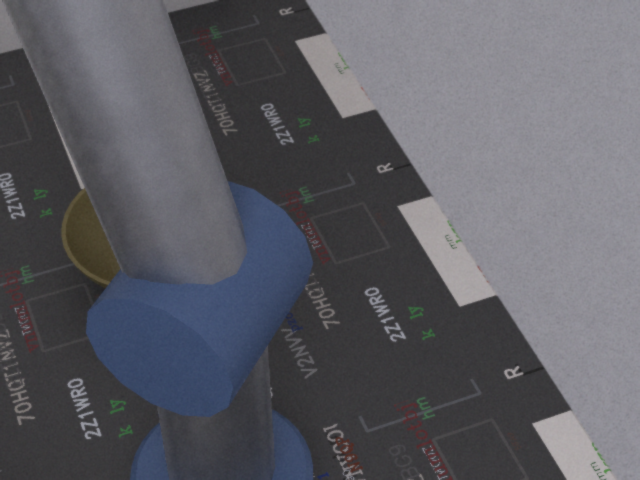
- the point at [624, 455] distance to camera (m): 1.98
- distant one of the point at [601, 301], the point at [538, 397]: point at [601, 301]
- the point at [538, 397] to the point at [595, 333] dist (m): 1.29
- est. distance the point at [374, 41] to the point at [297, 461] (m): 1.92
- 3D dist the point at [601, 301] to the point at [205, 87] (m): 1.23
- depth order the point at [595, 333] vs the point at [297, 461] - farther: point at [595, 333]
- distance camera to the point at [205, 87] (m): 1.10
